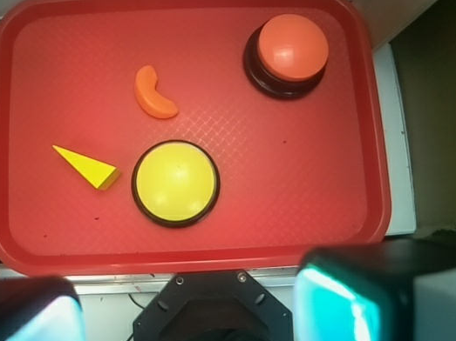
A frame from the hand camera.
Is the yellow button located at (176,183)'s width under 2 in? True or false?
false
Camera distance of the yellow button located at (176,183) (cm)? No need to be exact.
around 26 cm
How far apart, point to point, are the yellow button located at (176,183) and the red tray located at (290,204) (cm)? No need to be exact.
around 12 cm
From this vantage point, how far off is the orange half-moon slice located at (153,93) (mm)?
around 284 mm
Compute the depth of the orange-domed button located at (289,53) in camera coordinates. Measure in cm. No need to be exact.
around 27 cm
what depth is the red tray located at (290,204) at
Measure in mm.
around 293 mm
